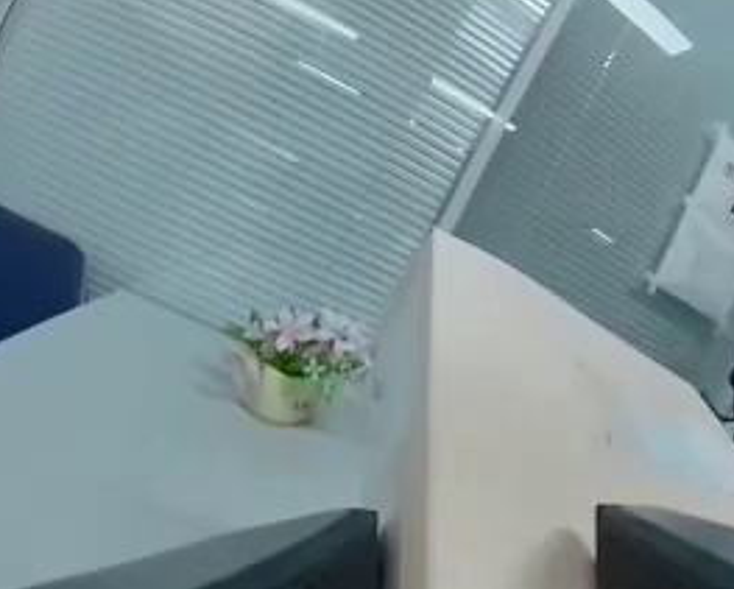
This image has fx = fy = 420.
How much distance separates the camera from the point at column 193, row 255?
83.7 centimeters.

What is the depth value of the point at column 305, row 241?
83.7 centimeters.

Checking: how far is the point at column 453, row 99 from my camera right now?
78.3 centimeters.

